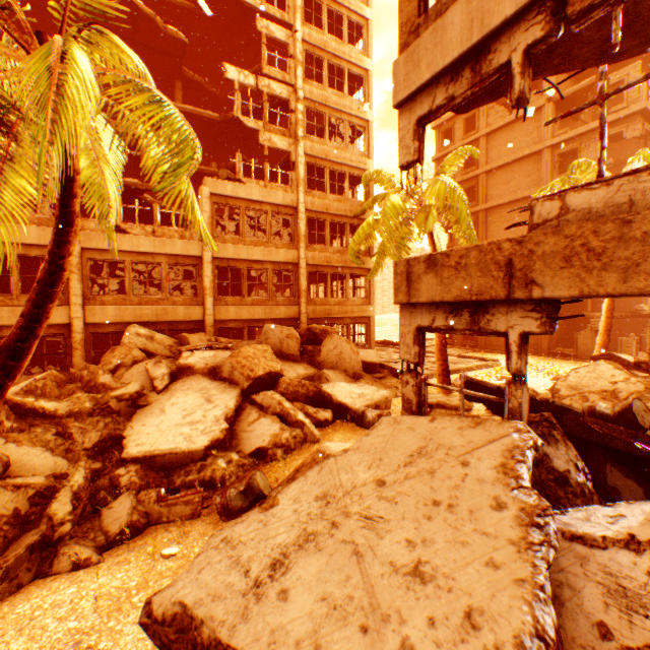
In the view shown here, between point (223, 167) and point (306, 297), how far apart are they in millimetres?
10186

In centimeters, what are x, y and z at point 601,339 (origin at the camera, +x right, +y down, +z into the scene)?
(1244, 66, 1461)

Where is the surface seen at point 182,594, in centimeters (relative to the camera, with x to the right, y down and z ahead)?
(-104, 196, 237)

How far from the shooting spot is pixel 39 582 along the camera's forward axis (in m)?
4.72

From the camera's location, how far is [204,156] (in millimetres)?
24906

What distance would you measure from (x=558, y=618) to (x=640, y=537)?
876mm

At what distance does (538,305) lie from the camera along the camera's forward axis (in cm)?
339

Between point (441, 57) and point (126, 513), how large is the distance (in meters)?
8.64

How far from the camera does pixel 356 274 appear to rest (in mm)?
20094

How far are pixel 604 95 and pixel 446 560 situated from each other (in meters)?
4.10

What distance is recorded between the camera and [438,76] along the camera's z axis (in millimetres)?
4316

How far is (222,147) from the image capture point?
2353cm

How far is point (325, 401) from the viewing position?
393 inches

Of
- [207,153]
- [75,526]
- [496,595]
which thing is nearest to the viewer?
[496,595]

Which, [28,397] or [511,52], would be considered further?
[28,397]

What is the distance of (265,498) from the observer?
6.06 metres

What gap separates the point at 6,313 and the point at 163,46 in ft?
54.7

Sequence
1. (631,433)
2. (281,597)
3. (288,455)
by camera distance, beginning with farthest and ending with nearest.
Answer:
(288,455) → (631,433) → (281,597)

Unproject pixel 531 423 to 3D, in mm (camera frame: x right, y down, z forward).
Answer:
(2665, 1264, 4191)

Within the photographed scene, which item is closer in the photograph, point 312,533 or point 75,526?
point 312,533

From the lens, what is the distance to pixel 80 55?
331 centimetres

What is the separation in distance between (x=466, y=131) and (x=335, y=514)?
3919 cm

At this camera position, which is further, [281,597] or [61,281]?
[61,281]
